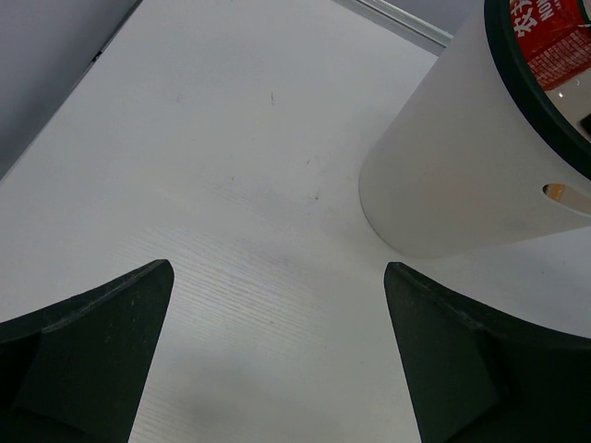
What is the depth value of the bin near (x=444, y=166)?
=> Maybe 10.1 in.
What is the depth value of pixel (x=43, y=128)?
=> Maybe 14.5 in.
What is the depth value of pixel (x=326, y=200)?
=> Maybe 15.9 in.
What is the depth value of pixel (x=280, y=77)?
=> Maybe 17.3 in.
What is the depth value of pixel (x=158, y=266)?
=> Maybe 5.3 in.
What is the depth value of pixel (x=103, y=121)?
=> Maybe 15.0 in.
